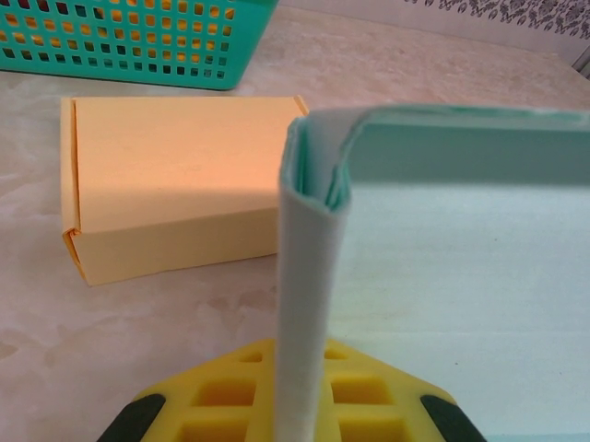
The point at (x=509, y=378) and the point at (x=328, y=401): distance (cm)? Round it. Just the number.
7
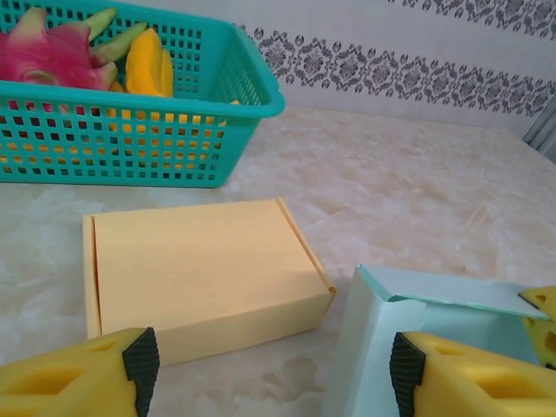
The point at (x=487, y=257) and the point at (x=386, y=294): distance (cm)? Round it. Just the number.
28
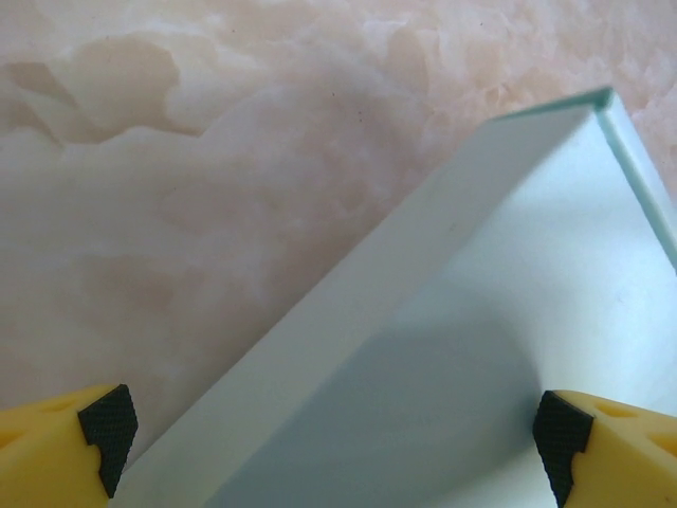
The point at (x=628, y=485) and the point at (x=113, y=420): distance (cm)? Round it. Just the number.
10
